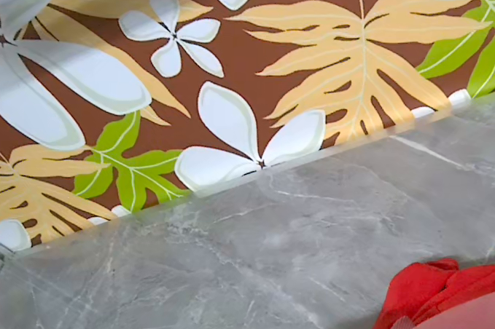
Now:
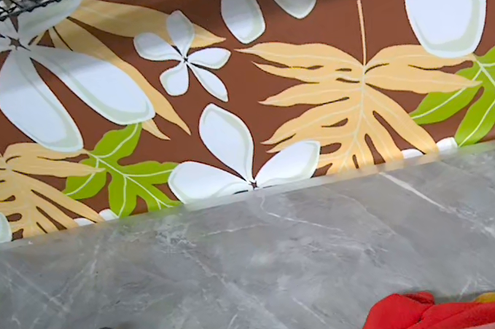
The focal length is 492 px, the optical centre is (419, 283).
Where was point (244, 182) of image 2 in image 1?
[251, 162]
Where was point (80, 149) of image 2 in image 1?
[83, 146]
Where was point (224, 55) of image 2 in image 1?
[214, 26]
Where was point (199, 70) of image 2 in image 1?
[190, 46]
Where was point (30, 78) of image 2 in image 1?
[21, 76]
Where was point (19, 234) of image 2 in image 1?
[37, 240]
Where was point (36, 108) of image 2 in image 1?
[32, 107]
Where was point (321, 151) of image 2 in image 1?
[326, 120]
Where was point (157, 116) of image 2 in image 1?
[154, 102]
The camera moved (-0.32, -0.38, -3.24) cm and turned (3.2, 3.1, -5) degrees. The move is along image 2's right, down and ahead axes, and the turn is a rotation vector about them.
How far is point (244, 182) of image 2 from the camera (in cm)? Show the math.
Match in image 1: (251, 162)
Lens distortion: small, but non-square pixels can throw off triangulation
Depth by eye ≈ 66.4 cm
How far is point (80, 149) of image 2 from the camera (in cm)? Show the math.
Match in image 1: (83, 146)
Lens distortion: small, but non-square pixels can throw off triangulation
Depth by eye ≈ 63.1 cm
